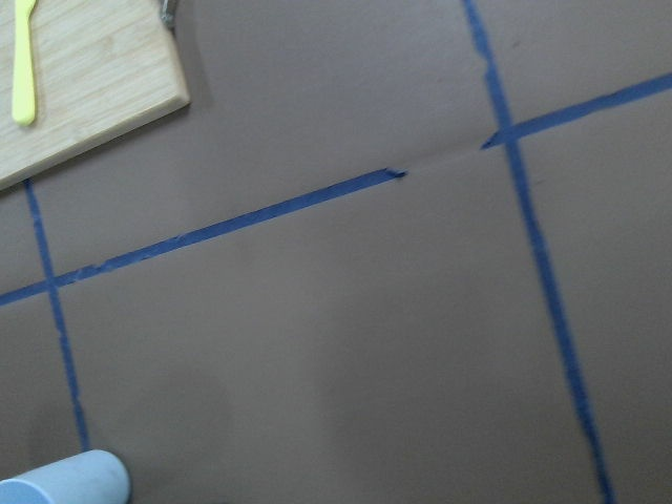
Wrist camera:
What distance is point (203, 55) from the camera at (mm)?

392

How far off is point (455, 184) from whoever took this picture (mm)?

344

In terms of distance from the camera, does point (223, 385) exceed point (594, 69)? Write 1 for yes and 0 for no.

1

How far off is point (497, 251) from whoever took this picture (mm)?

337

